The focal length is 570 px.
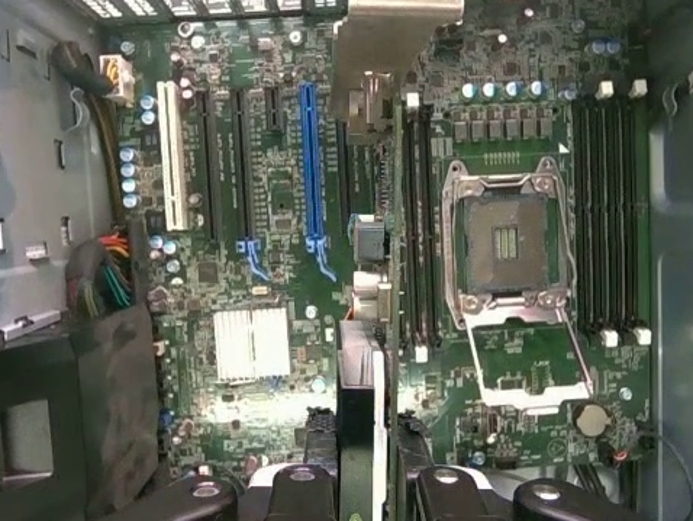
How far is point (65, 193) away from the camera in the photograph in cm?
28.5

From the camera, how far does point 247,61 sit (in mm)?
338

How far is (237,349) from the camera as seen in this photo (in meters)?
0.347

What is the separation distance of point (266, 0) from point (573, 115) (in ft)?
0.636

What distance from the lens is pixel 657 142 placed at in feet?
1.135

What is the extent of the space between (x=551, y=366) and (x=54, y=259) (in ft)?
0.955

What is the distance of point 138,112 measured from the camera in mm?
336

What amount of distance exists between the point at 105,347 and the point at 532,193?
0.255 meters

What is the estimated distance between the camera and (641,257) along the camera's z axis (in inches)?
13.94

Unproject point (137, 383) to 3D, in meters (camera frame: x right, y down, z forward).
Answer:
(-0.110, 0.065, 0.297)

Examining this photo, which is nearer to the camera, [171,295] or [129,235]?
[129,235]

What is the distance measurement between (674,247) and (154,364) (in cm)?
31.0

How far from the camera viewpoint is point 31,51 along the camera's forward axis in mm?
258

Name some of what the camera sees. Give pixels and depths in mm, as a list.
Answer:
- motherboard (209, 263): 346 mm
- CPU socket (512, 248): 351 mm
- heatsink (251, 343): 348 mm

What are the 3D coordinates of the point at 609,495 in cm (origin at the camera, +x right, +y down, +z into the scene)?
(17.6, 15.7, 38.4)

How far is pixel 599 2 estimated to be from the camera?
34.2cm

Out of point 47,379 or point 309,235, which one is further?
point 309,235

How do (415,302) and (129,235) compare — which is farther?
(415,302)
